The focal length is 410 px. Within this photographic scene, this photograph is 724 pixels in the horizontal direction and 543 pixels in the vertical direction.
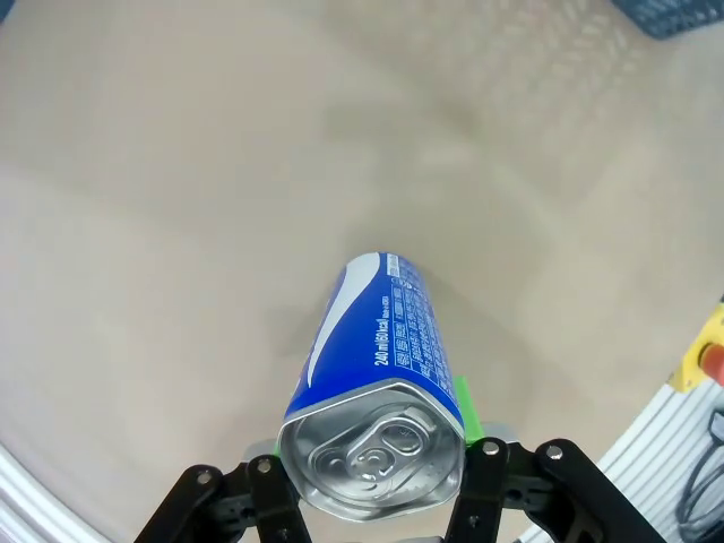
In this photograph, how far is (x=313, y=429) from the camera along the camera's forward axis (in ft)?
0.341

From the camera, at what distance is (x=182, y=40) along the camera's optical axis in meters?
0.195

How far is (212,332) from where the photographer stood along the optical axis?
235mm

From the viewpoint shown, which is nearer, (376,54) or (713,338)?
(376,54)

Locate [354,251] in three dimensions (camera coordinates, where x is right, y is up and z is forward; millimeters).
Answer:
(-8, 22, 224)

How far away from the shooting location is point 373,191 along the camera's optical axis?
0.216 metres

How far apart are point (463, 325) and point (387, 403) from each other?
0.139 metres

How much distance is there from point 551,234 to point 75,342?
32.4 centimetres

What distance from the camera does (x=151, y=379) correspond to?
244 millimetres

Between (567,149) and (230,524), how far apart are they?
0.787 ft

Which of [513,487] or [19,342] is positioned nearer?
[513,487]

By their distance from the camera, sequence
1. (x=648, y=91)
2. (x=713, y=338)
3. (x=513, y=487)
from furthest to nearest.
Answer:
(x=713, y=338) → (x=648, y=91) → (x=513, y=487)

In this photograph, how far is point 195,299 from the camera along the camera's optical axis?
0.231 metres

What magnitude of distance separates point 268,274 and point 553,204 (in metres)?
0.168

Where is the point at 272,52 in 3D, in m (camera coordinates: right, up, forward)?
(-0.055, 0.134, 0.198)

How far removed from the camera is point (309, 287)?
228 millimetres

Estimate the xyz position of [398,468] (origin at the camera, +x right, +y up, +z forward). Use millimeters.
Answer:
(8, -49, 105)

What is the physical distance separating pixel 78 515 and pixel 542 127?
0.496 meters

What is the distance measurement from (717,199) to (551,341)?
16.8 cm

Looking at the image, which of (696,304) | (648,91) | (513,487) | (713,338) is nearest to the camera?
(513,487)

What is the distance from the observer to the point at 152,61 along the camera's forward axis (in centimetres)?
19.7

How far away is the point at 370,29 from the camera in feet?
0.640

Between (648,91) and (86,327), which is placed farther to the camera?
(86,327)
